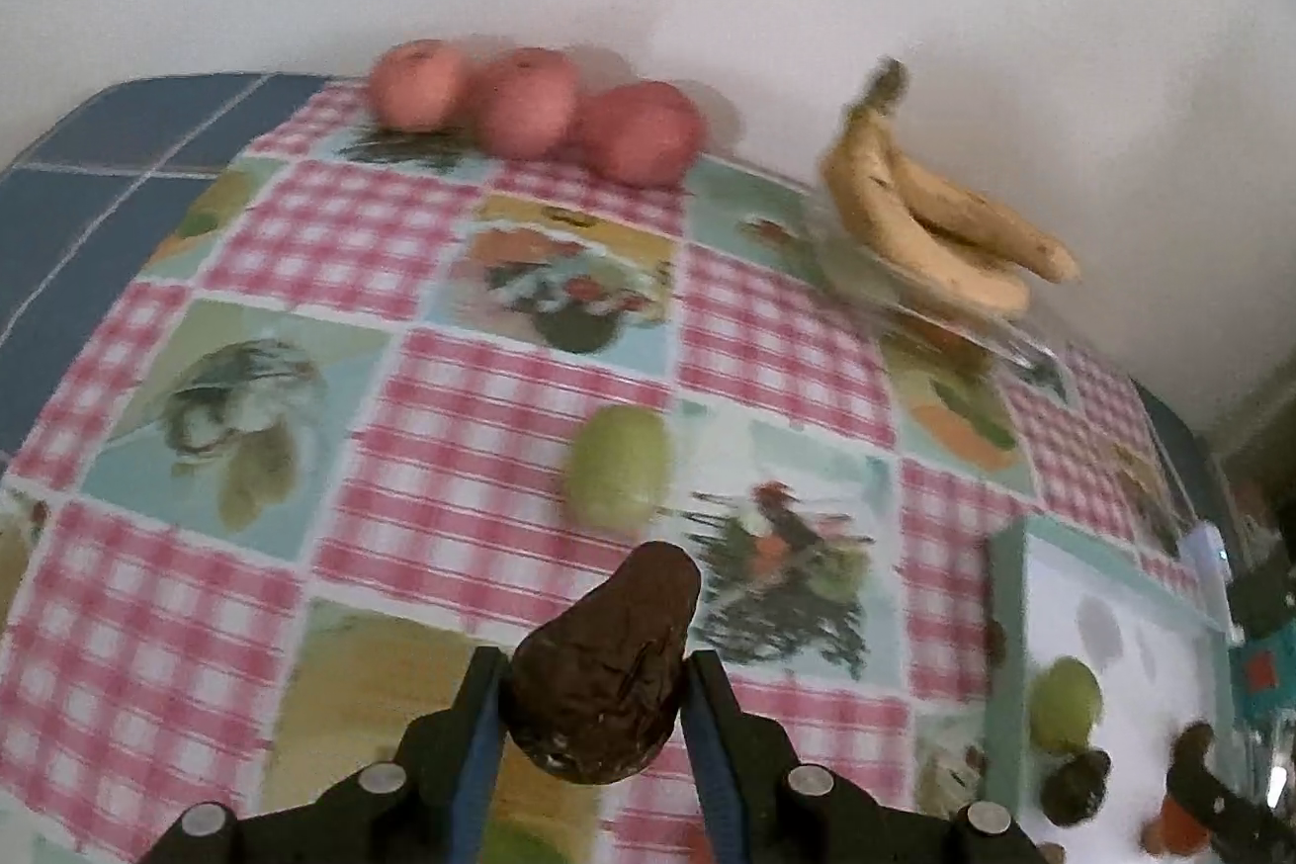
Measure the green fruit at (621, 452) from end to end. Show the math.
Actual span: about 4.7 cm
Opposite edges: (608, 530), (629, 405)
Apparent span = sqrt((629 - 608)^2 + (530 - 405)^2) = 127 px
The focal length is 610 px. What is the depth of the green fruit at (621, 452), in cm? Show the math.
Distance from the camera = focal length * actual span / apparent span = 610 * 4.7 / 127 = 22.6 cm
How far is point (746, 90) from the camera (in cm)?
36.7
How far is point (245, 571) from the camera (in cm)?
20.0
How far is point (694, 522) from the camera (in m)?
0.251
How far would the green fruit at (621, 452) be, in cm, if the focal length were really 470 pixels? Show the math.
Distance from the camera = focal length * actual span / apparent span = 470 * 4.7 / 127 = 17.4 cm
